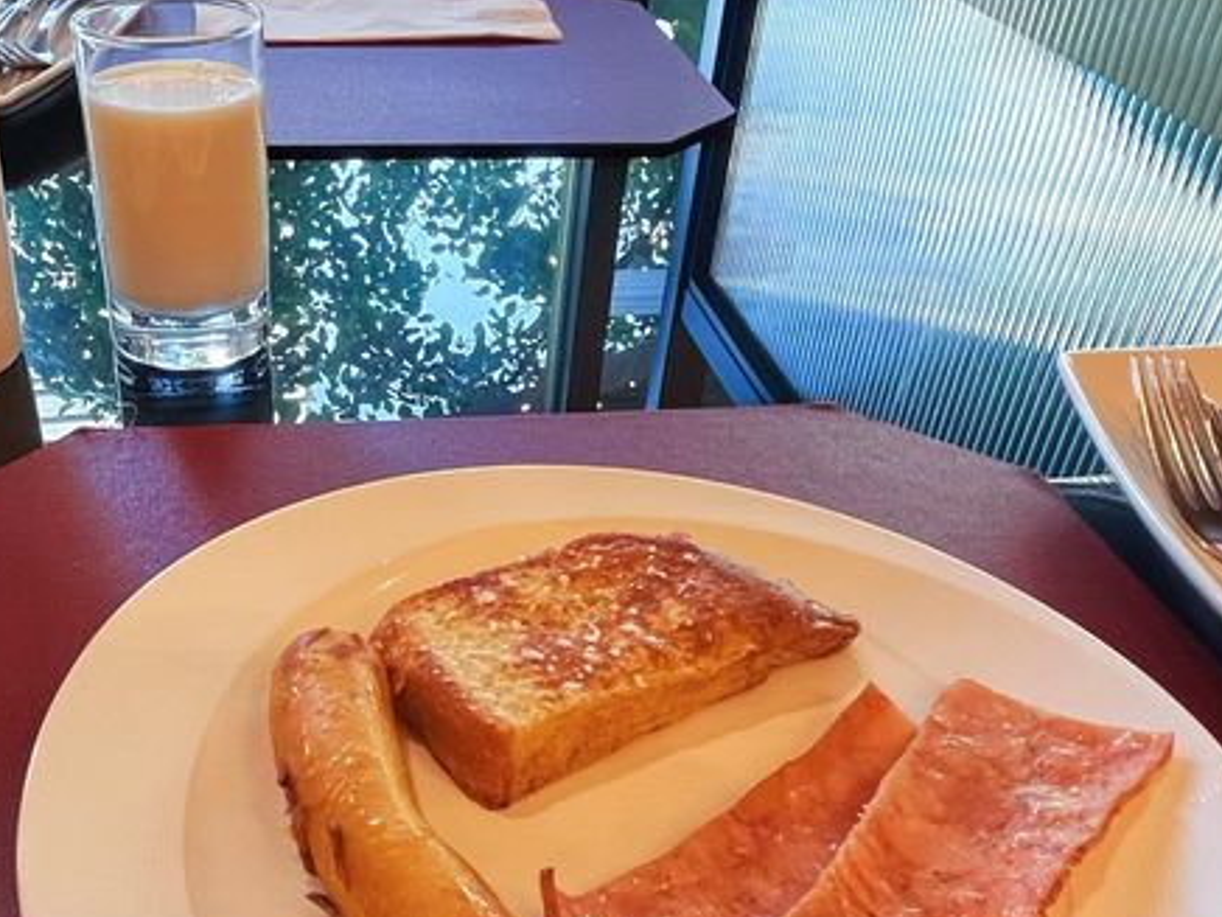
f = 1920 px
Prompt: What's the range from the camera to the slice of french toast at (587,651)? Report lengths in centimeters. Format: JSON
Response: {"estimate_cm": 43.9}

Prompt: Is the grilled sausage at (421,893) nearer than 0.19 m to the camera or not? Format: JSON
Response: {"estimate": false}

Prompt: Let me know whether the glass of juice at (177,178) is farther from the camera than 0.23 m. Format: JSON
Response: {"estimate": true}

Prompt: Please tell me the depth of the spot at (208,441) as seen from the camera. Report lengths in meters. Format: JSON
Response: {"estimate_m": 0.546}

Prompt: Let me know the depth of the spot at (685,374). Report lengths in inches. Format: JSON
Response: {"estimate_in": 23.6}

